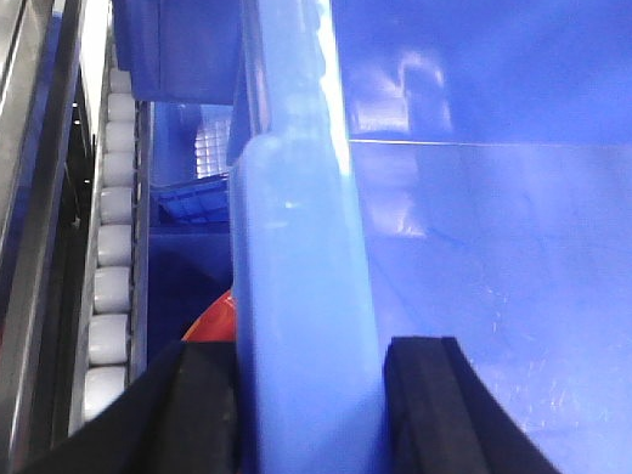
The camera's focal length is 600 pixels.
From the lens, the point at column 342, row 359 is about 0.09 meters away.
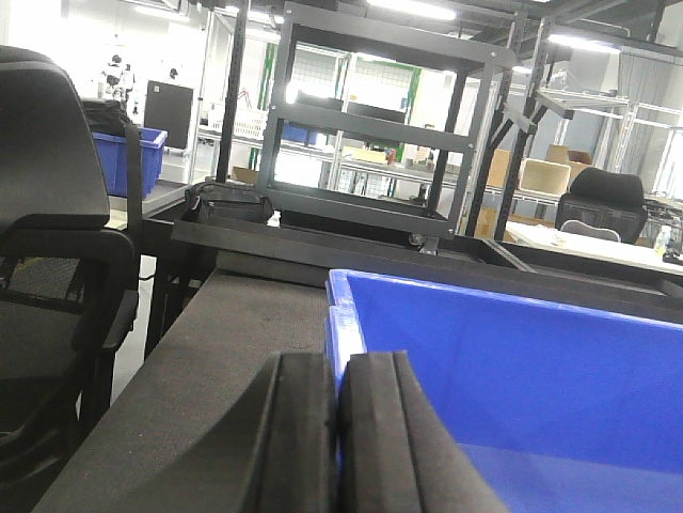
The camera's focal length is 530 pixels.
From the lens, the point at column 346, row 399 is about 0.09 meters away.
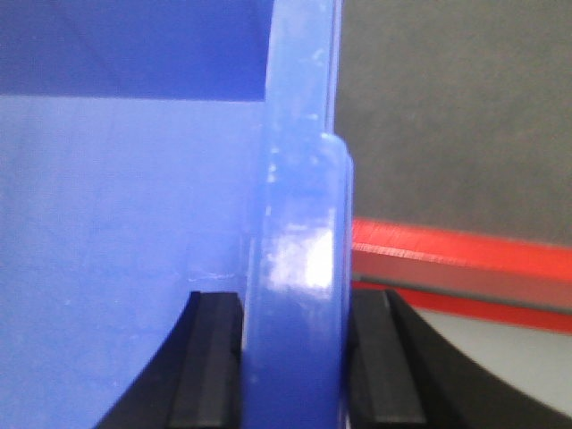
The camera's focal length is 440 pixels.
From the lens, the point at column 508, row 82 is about 0.53 meters away.
